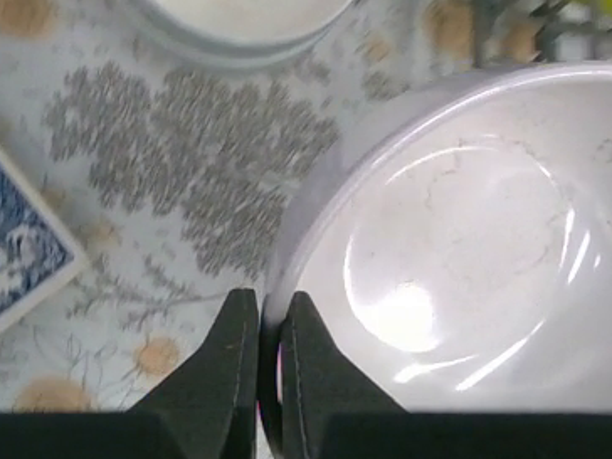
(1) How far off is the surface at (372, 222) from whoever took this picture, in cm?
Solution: 16.8 centimetres
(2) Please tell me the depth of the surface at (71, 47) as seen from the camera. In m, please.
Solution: 0.362 metres
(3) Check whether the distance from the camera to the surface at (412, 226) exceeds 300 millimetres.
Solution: No
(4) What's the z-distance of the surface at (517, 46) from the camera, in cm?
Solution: 42.2 centimetres
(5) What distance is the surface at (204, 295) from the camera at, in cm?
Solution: 36.4 centimetres
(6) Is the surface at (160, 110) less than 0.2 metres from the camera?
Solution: No
